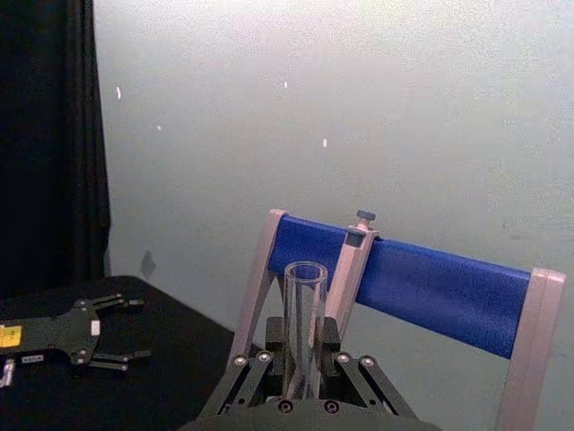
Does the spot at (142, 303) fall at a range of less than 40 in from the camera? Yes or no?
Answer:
yes
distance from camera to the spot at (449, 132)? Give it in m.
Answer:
0.396 m
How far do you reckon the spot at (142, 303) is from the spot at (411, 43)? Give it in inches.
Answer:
17.9 in
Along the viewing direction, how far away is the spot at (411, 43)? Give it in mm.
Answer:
413 mm
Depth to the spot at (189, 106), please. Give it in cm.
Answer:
69.7 cm
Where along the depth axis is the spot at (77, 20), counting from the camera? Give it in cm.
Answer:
87.7 cm
